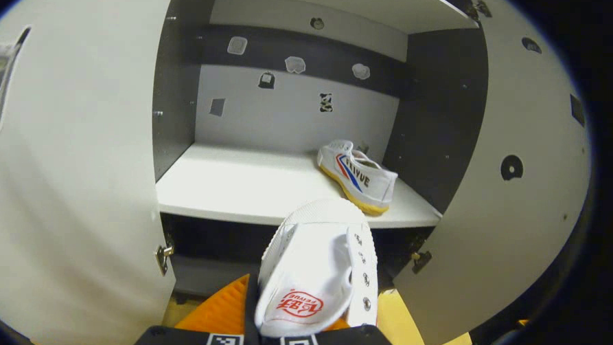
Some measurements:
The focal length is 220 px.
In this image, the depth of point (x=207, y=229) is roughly 46 cm.
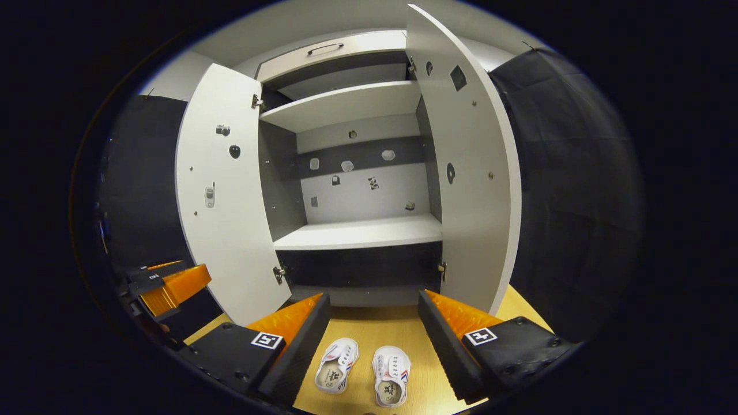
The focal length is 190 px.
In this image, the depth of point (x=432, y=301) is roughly 12 cm.
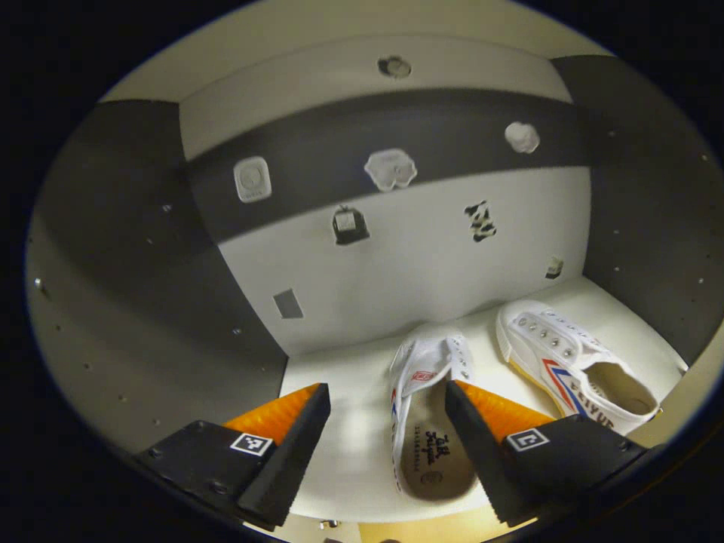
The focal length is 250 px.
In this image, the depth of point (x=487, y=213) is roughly 23 cm.
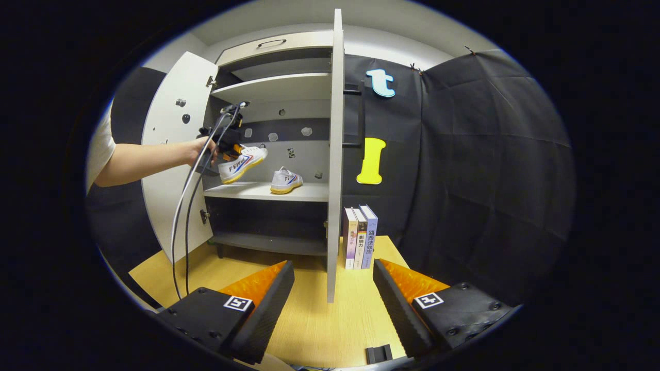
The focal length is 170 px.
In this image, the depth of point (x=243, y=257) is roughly 58 cm.
